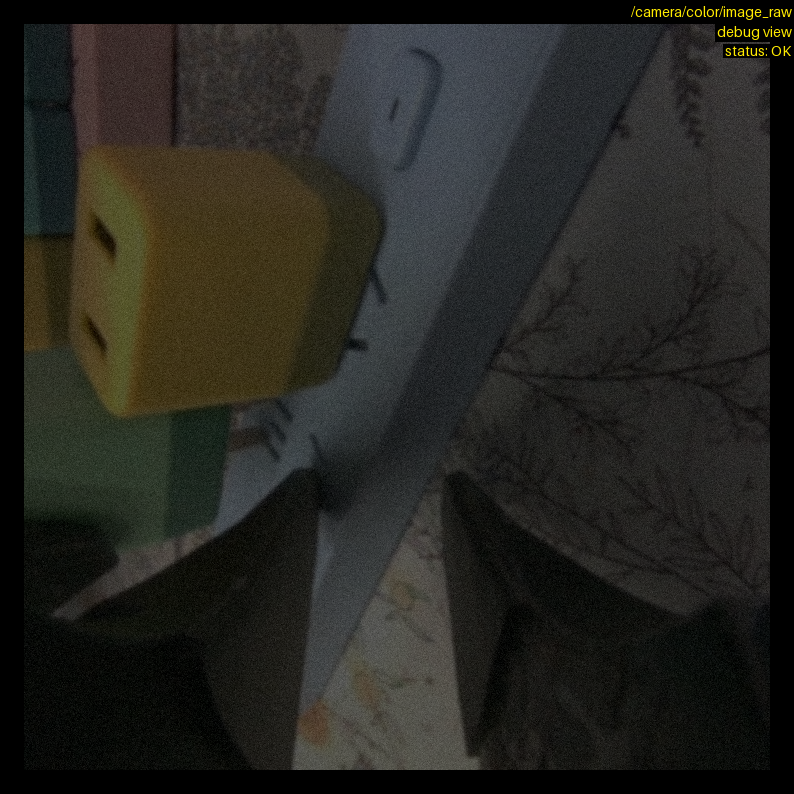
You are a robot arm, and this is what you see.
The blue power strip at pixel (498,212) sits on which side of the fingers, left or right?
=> right
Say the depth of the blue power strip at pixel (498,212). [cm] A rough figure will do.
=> 11 cm
